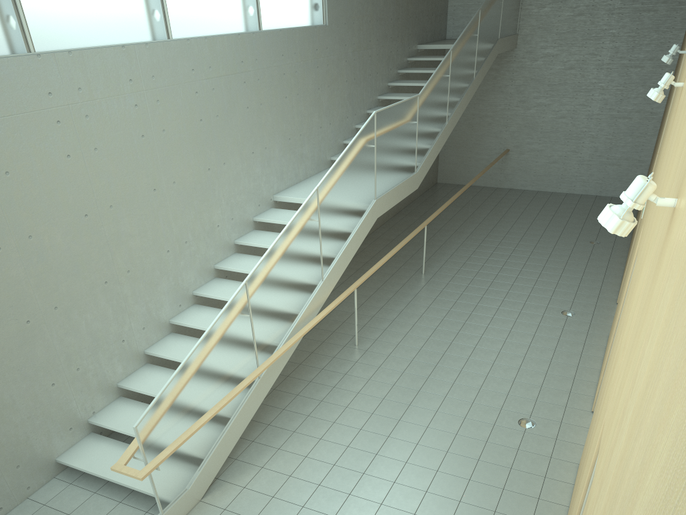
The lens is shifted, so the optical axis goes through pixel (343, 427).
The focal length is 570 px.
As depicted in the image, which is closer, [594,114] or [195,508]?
[195,508]

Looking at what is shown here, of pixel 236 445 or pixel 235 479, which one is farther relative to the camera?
pixel 236 445

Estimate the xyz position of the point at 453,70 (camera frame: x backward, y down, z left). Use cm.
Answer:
(-892, -560, -173)

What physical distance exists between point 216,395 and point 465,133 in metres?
11.3

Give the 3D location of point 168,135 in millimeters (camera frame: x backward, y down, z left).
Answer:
(-5995, -3075, 1838)

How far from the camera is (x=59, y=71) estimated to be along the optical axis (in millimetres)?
4760

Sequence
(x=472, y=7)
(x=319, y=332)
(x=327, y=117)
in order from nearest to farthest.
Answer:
(x=319, y=332), (x=327, y=117), (x=472, y=7)

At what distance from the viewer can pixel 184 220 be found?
6508 millimetres

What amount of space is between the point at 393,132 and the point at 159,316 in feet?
12.8

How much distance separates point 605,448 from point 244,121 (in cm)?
664

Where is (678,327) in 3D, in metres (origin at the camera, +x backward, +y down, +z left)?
(-1.00, -0.18, -0.59)

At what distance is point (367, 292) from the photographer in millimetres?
9060

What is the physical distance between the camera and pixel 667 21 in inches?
427

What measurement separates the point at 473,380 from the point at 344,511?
2.66m

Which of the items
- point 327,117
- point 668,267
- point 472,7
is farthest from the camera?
point 472,7

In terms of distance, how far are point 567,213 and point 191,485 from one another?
411 inches

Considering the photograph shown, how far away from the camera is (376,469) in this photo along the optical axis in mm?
5631

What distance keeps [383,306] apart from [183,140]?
3.62 meters

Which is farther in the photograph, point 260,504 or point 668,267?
point 260,504

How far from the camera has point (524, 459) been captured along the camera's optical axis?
5.68 metres

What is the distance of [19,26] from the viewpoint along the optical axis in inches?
174

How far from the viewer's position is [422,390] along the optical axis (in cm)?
673

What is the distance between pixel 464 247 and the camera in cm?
1057
